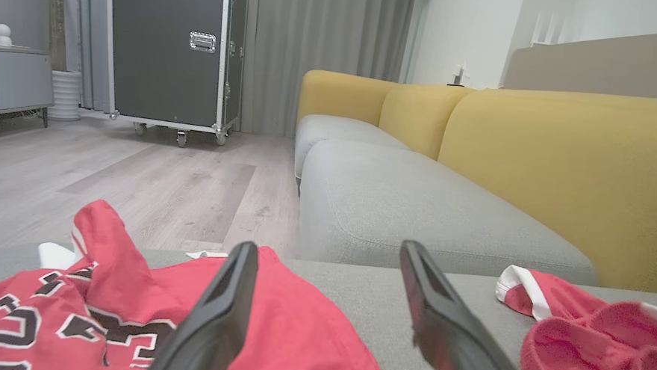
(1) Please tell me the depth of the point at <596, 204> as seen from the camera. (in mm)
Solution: Somewhere near 803 millimetres.
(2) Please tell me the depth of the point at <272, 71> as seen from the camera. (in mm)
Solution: 3508 millimetres.
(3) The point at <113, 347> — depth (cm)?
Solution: It's 22.7 centimetres away.
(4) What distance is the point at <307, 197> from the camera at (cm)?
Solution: Around 111.3 centimetres.
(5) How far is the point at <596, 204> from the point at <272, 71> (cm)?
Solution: Close to 312.2 centimetres.
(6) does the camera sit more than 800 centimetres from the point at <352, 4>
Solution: No
